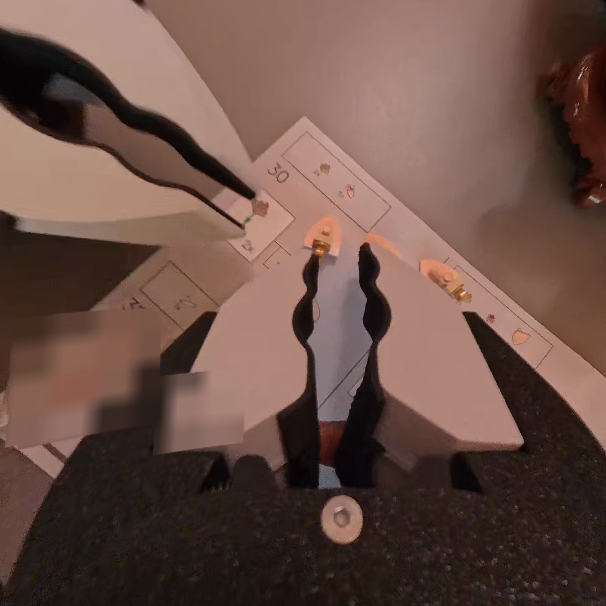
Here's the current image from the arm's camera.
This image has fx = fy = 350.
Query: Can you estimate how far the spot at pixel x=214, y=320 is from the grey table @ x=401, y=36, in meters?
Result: I'd say 0.18 m.
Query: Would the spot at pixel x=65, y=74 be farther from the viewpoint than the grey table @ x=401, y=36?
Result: No.
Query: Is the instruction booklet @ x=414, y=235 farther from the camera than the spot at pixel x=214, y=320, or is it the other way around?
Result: the instruction booklet @ x=414, y=235
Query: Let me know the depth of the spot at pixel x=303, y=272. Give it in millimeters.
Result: 110 mm from the camera.
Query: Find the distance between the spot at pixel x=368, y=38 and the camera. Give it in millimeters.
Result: Estimated at 167 mm.
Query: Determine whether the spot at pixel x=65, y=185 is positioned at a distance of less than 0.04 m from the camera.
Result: No.
